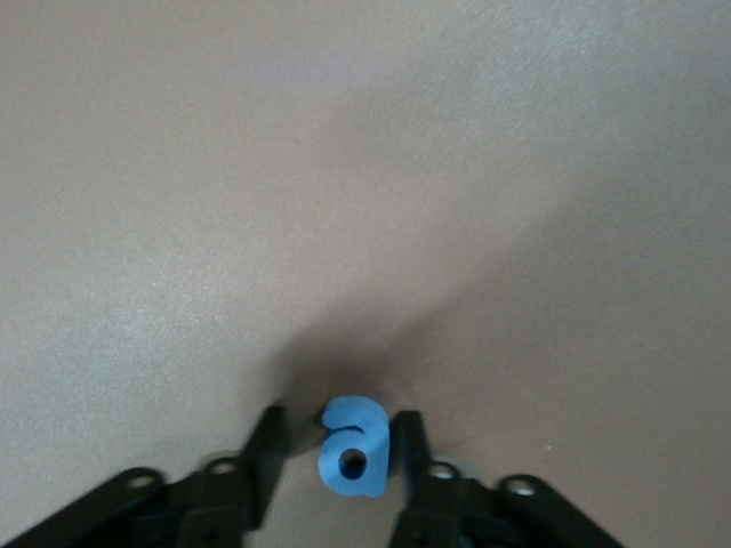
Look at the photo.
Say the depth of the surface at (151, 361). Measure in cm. 15.3 centimetres
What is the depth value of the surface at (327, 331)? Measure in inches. 5.9 inches
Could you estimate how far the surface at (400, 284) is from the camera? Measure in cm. 14.7 centimetres
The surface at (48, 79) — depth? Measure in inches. 5.5 inches
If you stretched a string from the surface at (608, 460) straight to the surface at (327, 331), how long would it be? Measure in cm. 10.9 centimetres
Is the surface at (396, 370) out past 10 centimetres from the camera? yes
